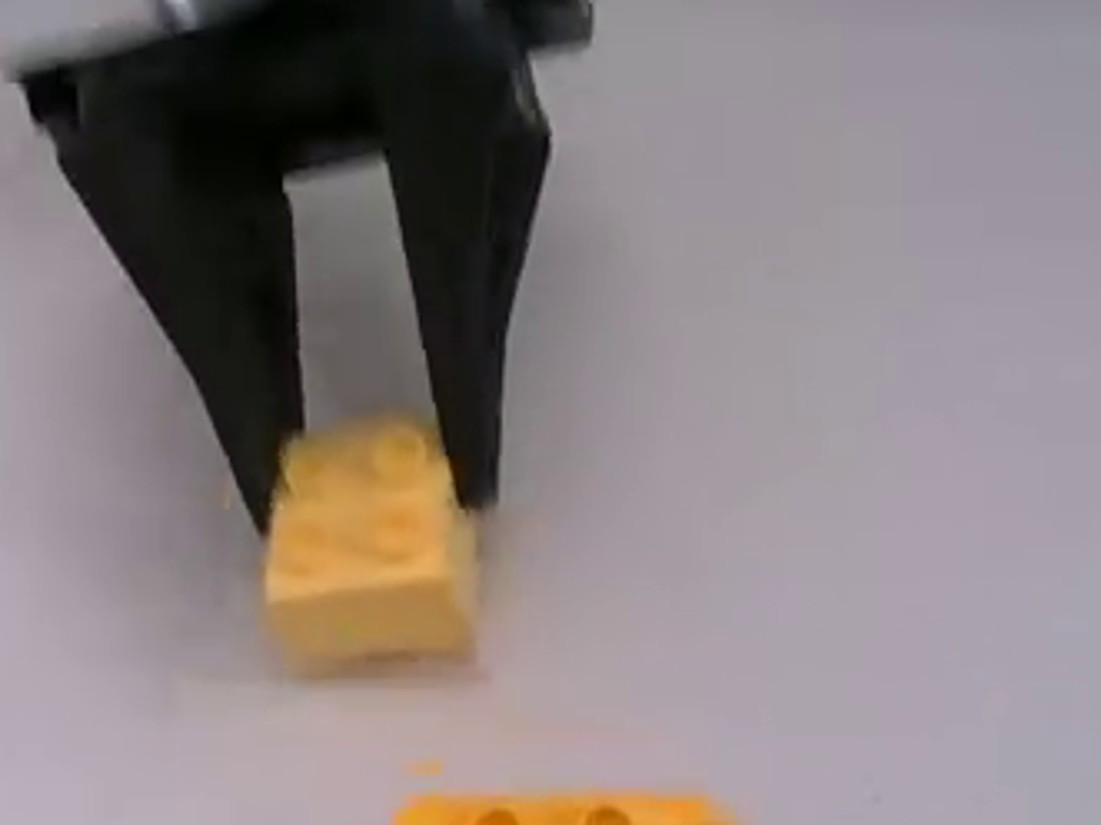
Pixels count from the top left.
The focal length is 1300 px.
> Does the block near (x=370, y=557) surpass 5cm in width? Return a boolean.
False
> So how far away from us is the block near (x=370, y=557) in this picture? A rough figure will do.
21cm.
